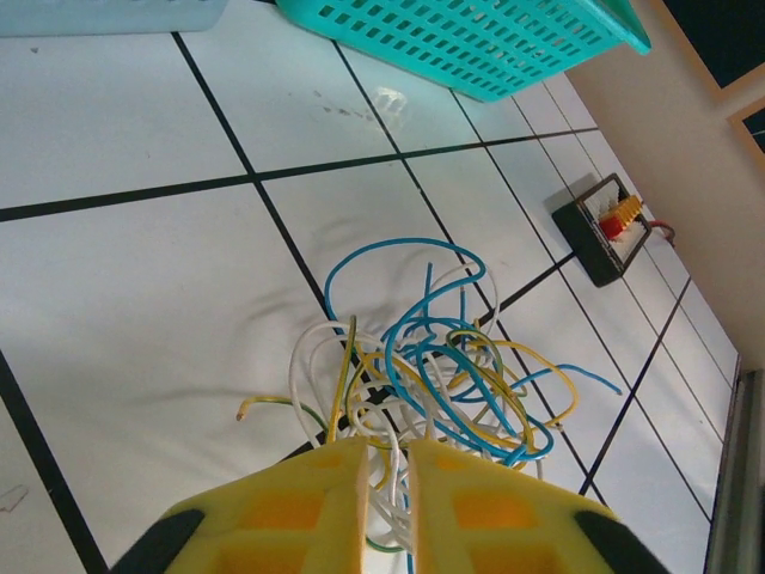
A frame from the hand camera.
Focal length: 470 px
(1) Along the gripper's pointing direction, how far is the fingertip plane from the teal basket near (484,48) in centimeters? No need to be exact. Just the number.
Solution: 25
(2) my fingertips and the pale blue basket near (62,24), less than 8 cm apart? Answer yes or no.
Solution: No.
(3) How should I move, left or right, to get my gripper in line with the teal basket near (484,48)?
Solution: right
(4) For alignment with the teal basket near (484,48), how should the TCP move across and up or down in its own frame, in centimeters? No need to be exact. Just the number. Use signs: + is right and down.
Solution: 6, -8
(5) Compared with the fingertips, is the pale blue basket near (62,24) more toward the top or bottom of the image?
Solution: Top.
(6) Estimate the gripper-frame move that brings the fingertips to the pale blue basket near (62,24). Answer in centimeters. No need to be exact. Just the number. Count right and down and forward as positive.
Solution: -11, -8, 11
